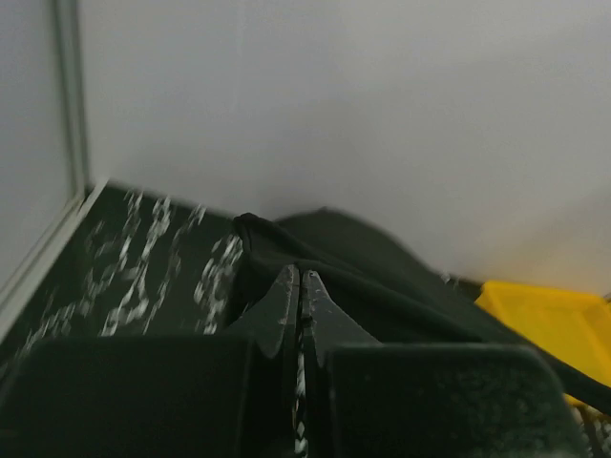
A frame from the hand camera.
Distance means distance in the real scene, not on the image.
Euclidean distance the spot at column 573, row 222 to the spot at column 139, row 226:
82.4 centimeters
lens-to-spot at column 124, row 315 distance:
56.7 centimeters
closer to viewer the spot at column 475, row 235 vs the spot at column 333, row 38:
The spot at column 333, row 38
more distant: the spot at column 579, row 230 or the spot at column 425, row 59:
The spot at column 579, row 230
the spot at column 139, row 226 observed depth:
67.9 centimeters
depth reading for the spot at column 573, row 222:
71.4 centimeters
